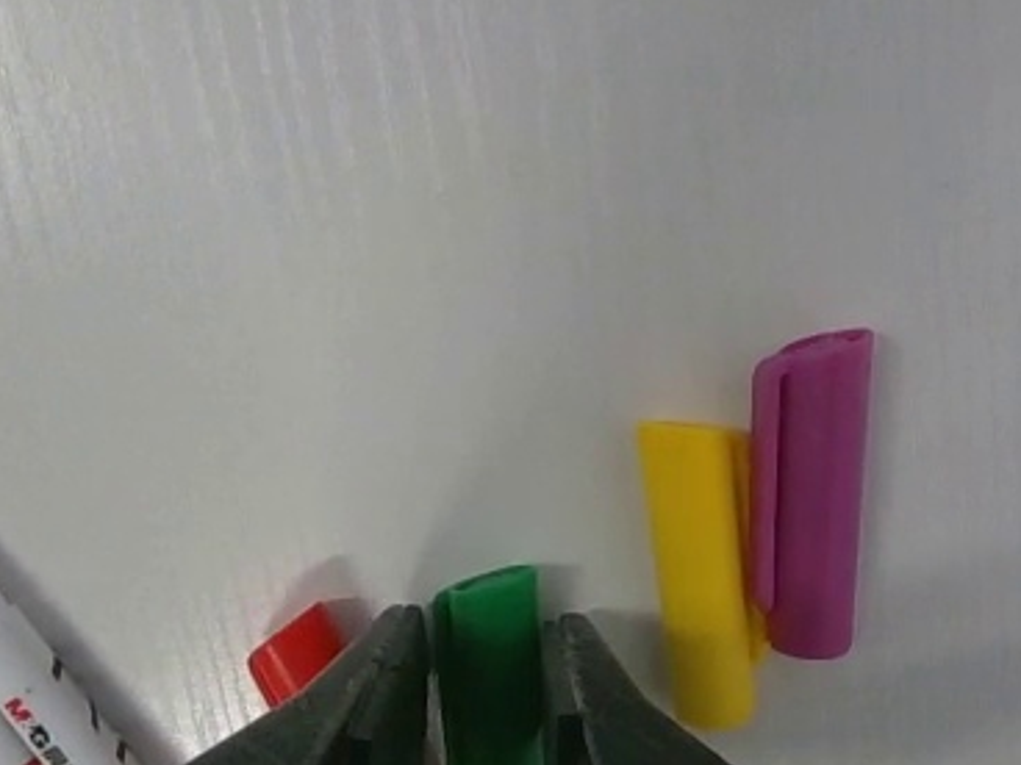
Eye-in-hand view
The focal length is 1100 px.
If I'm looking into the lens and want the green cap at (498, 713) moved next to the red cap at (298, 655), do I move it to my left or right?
right
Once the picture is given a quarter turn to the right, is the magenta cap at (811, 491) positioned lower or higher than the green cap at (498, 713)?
lower
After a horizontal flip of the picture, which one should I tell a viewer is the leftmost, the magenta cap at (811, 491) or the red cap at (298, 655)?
the magenta cap
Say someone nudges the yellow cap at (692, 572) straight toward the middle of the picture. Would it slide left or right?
left
